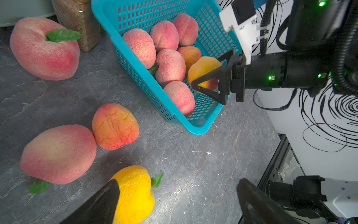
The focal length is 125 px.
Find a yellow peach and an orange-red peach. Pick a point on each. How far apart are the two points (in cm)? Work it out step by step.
Yellow peach: at (136, 194), depth ~ 17.3 cm
Orange-red peach: at (115, 127), depth ~ 18.9 cm
Difference in the image plane ~ 9.3 cm
Depth difference = 18.9 - 17.3 = 1.6 cm
Straight-line distance = sqrt(difference in the image plane**2 + depth difference**2) = sqrt(9.3**2 + 1.6**2) = 9.4 cm
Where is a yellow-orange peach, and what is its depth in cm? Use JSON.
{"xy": [203, 65], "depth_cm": 25.5}
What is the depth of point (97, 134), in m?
0.188
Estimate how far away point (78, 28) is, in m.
0.208
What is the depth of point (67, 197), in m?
0.189
